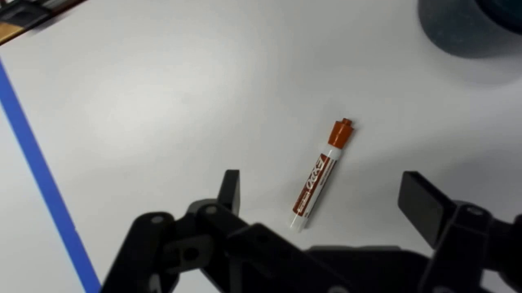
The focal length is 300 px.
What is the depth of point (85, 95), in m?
0.32
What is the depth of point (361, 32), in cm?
27.4
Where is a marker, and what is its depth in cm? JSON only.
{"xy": [341, 131], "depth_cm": 27.4}
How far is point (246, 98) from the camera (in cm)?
29.7
